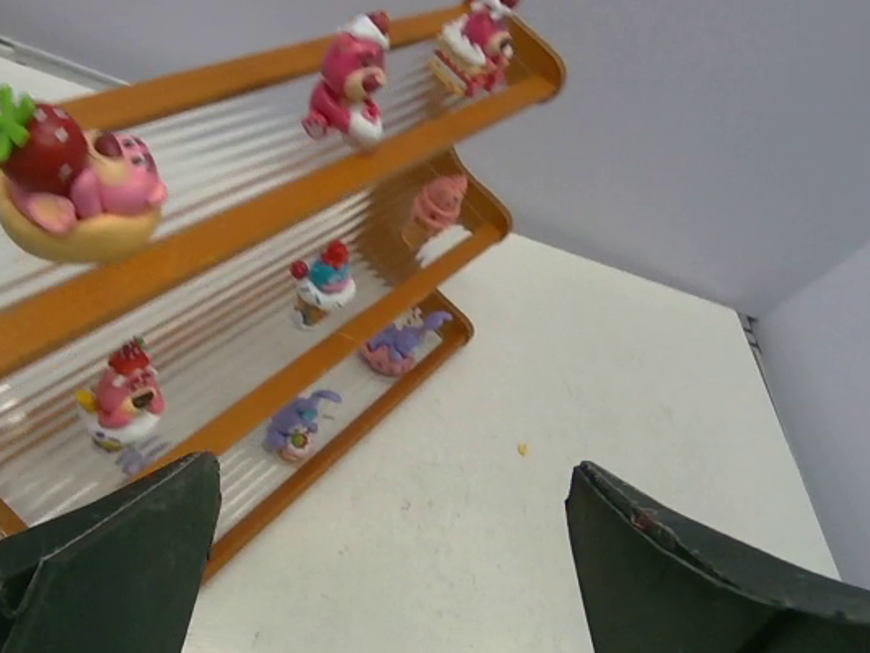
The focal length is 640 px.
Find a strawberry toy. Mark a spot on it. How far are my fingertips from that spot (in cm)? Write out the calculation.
Where the fingertips would meet: at (390, 472), depth ≈ 14.9 cm
Strawberry toy: at (33, 139), depth ≈ 21.3 cm
Forward = object depth - fingertip depth = 21.3 - 14.9 = 6.4 cm
Right of the fingertips ≈ -12.3 cm
Down from the fingertips ≈ -10.4 cm
Straight-line distance = sqrt(forward^2 + right^2 + down^2) = sqrt(6.4^2 + (-12.3)^2 + (-10.4)^2) = 17.3 cm
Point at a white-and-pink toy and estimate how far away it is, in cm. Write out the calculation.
Location: (344, 106)
Edge pixels: (321, 75), (385, 79)
Span in pixels = sqrt((385 - 321)^2 + (79 - 75)^2) = 64 px
True span ≈ 3.3 cm
Depth = focal length * true span / span in pixels = 640 * 3.3 / 64 = 33.0 cm
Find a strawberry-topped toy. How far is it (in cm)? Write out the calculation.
Location: (77, 194)
Edge pixels: (30, 253), (81, 128)
Span in pixels = sqrt((81 - 30)^2 + (253 - 128)^2) = 135 px
True span ≈ 5.1 cm
Depth = focal length * true span / span in pixels = 640 * 5.1 / 135 = 24.2 cm
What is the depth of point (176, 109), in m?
0.317
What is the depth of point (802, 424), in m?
0.982
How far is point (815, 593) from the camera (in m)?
0.073
